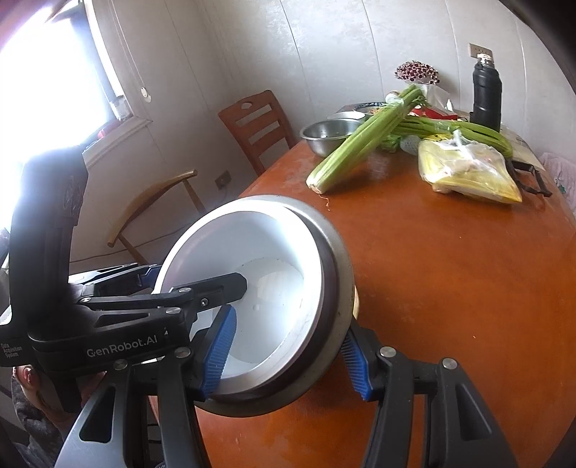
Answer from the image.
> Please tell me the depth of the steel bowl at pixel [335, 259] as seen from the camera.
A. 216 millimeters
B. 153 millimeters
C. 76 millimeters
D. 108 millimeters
D
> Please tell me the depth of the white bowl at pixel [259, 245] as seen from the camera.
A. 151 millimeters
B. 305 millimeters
A
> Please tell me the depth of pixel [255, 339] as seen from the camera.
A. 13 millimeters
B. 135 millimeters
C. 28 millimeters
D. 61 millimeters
B
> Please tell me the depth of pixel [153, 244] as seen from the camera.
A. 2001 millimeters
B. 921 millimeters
B
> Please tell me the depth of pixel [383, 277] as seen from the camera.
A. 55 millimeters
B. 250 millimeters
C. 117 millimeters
B
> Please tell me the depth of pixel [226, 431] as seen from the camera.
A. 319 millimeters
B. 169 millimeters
B
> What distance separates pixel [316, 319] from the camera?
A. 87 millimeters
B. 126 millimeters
A
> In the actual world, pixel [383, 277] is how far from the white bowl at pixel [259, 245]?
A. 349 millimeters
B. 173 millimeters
B
